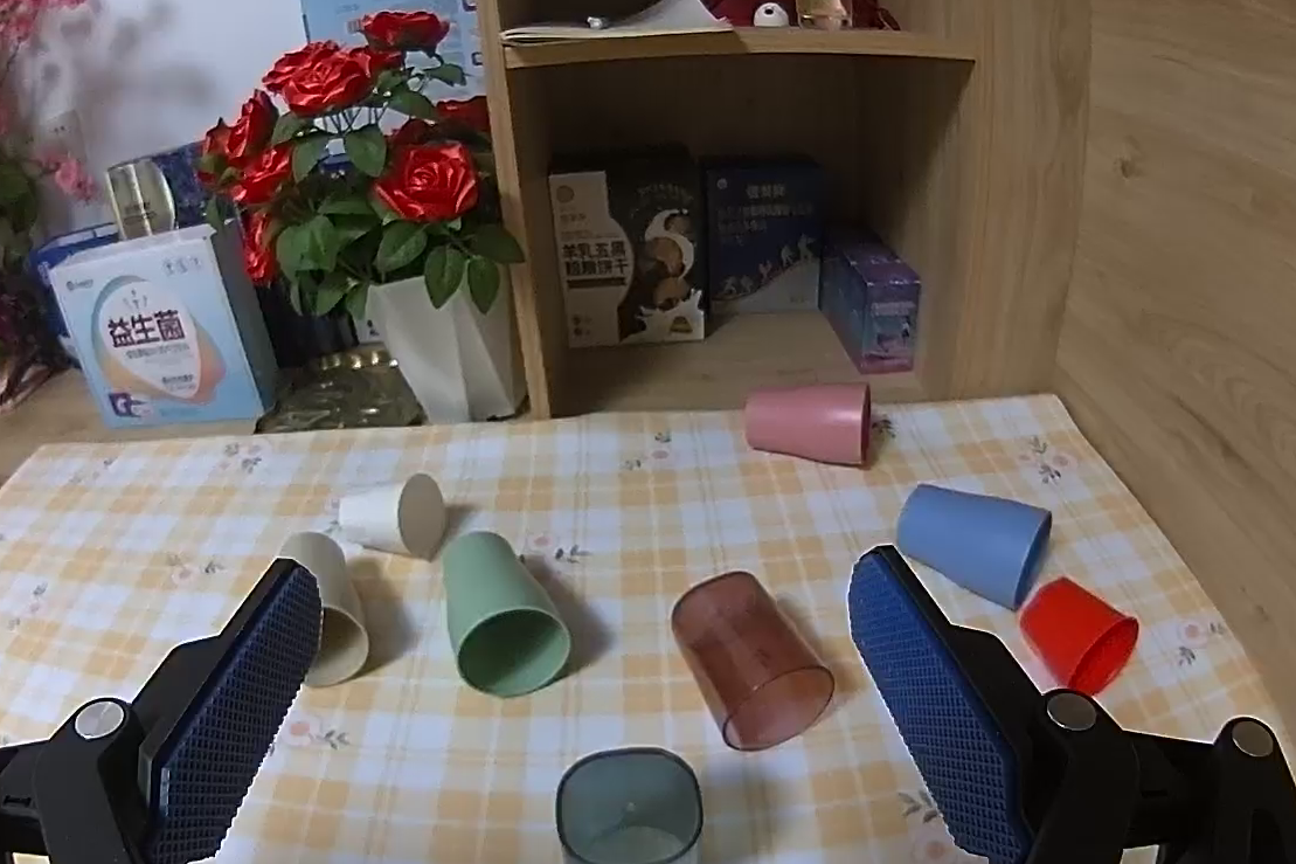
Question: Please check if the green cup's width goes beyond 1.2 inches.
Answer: yes

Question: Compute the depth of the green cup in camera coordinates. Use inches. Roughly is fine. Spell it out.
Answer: eighteen inches

